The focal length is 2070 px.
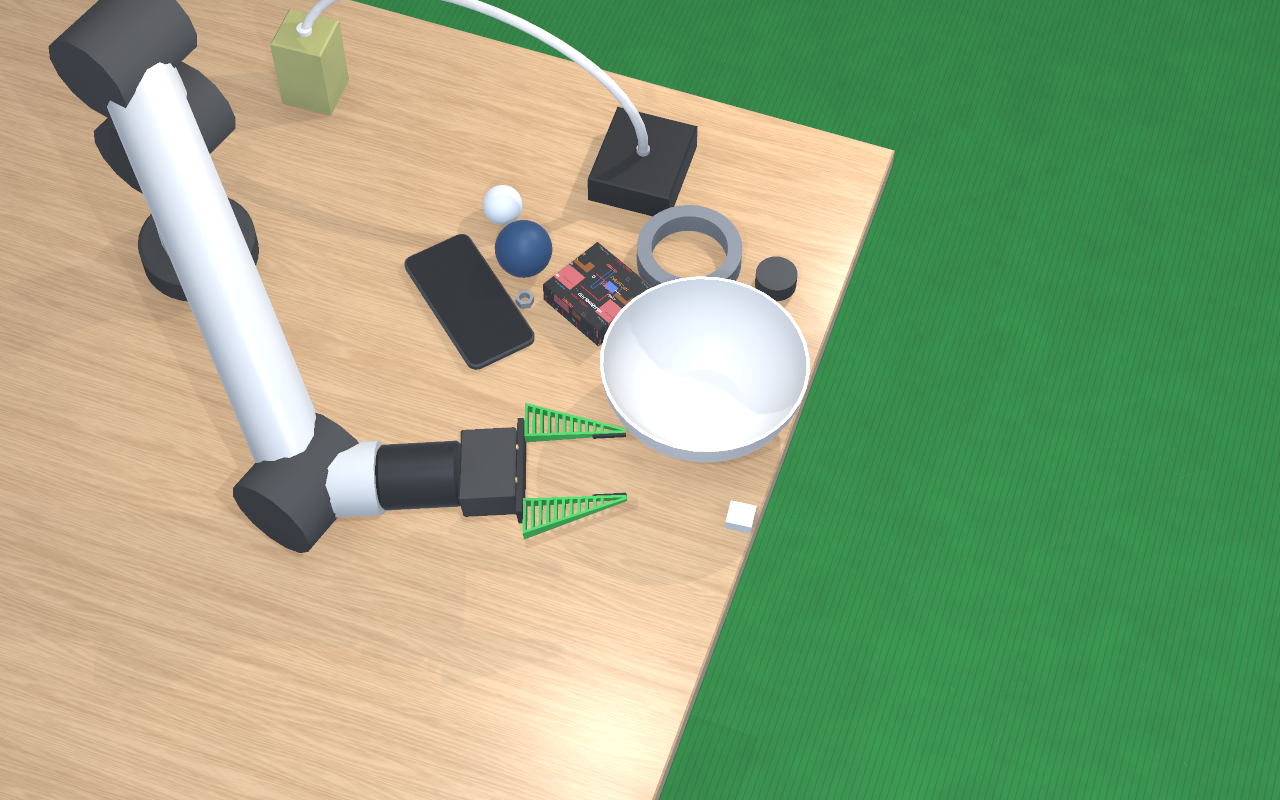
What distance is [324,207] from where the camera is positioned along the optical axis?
2101mm

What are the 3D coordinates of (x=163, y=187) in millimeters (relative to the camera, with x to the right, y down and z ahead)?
(-415, -185, 1806)

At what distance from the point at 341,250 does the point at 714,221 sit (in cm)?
37.4

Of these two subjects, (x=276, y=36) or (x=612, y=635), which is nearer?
(x=612, y=635)

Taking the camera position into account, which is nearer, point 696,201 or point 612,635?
point 612,635

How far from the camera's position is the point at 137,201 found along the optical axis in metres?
2.102

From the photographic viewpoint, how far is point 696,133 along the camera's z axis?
2.119 m

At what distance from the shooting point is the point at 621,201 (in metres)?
2.091

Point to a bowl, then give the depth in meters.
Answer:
(704, 368), 1.996 meters

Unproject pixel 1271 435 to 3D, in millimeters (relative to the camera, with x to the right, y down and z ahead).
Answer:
(920, 52, 3019)

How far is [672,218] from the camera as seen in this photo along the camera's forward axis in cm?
206.7

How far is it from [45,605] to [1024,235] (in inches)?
71.39

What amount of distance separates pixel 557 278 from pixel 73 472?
49.3cm

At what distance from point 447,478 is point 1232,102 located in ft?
6.486

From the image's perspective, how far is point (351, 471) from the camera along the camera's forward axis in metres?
1.832

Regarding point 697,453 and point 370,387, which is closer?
point 697,453

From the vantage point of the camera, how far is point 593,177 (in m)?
2.076

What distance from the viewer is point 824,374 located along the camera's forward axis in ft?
10.068
